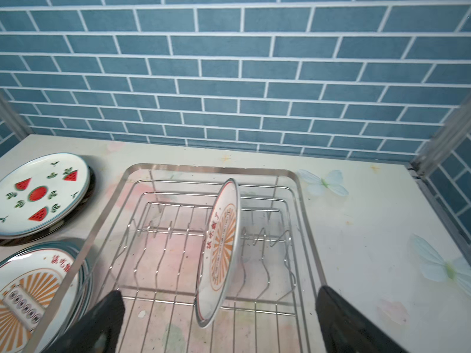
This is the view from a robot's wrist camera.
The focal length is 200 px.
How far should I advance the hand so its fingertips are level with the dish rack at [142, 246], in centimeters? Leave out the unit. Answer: 23.4
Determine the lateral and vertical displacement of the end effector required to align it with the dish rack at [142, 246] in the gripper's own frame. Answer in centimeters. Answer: left by 14.1, then down by 18.7
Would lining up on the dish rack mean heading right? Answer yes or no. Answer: No
